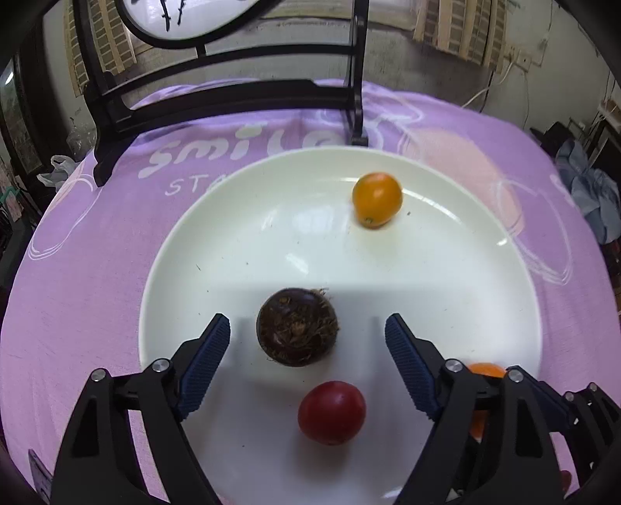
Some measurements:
> Where in the image do you see the white plate, and how far from the camera (in millimeters)?
column 186, row 241, 142 millimeters
> Estimate the distance between the camera and the point at column 450, row 114. Roughly is fine.
Approximately 276 millimeters
> Give the depth of the small yellow-orange fruit at column 377, row 200 relative to the camera. Roughly is fine.
Approximately 153 millimeters
> Does this frame include the red fruit? (yes/no)
Yes
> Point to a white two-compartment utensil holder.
I can't answer that: there isn't a white two-compartment utensil holder in the photo.
> Find a black stand and give the pixel.
column 229, row 101
